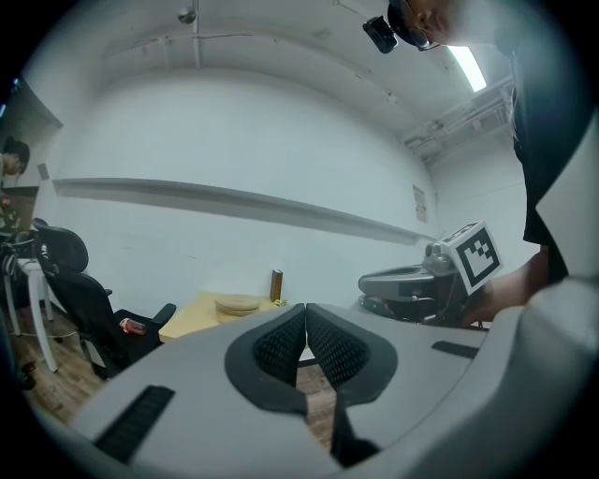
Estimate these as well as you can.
Operator: Nearer to camera: pixel column 312, row 247, or pixel column 357, row 323?
Robot: pixel column 357, row 323
Operator: Taking depth into account, what's the distance between pixel column 249, row 234 and pixel column 377, row 179, in m? Digits only.
Robot: 1.46
Operator: Is pixel column 377, row 179 nearer to the camera than pixel column 249, row 234, or the other way round?
Robot: pixel column 249, row 234
Operator: Could you check if pixel column 392, row 191 is closer to the camera than 1 meter? (yes/no)
Robot: no
